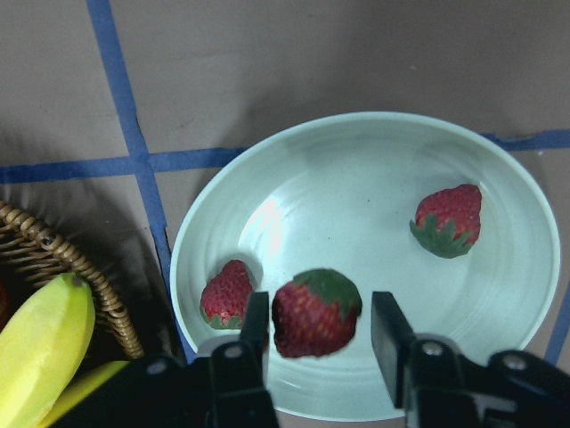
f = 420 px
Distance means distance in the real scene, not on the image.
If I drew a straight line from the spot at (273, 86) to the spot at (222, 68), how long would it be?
Approx. 2.4 centimeters.
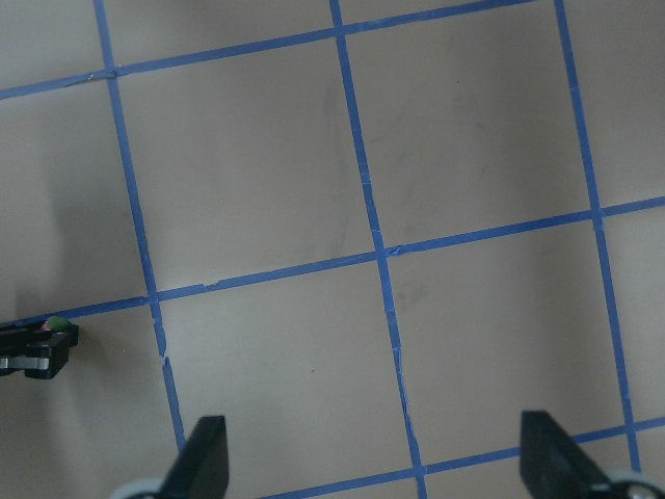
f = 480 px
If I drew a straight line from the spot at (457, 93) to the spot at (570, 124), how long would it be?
Approx. 12.5 centimeters.
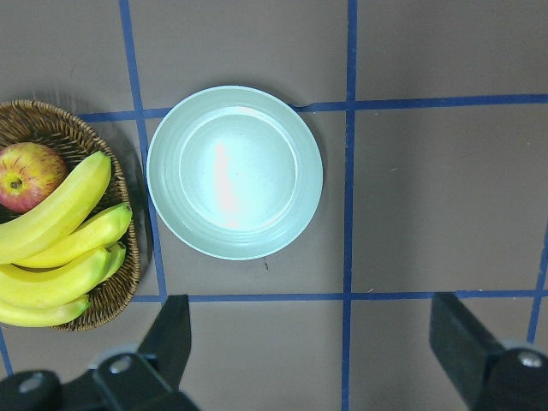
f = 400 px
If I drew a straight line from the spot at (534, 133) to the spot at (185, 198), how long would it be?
Approx. 40.2 centimeters.
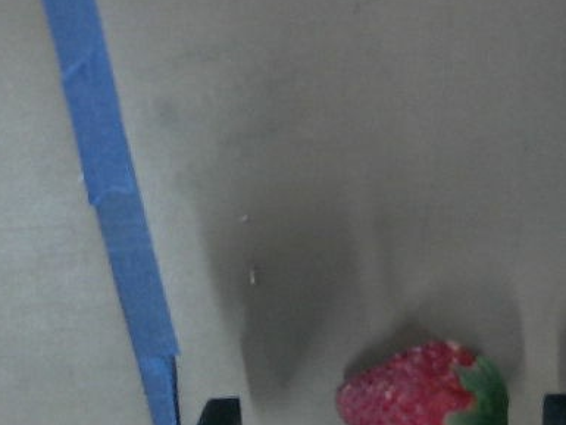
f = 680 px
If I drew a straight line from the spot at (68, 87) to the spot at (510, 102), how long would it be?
Approx. 9.0 centimeters.
